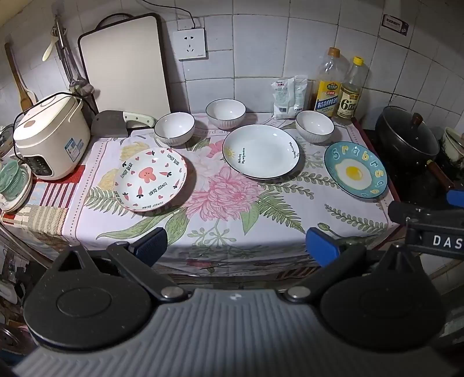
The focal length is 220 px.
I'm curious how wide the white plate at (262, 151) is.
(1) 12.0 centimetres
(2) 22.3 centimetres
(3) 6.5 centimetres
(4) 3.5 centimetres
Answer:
(2)
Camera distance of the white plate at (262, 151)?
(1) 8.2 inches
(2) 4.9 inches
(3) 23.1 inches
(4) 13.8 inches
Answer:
(3)
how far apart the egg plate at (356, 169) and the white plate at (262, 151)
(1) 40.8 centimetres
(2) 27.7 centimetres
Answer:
(2)
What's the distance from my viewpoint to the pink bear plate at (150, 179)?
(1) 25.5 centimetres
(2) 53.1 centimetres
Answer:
(2)
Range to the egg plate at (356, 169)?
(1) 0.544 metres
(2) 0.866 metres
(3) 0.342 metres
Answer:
(1)
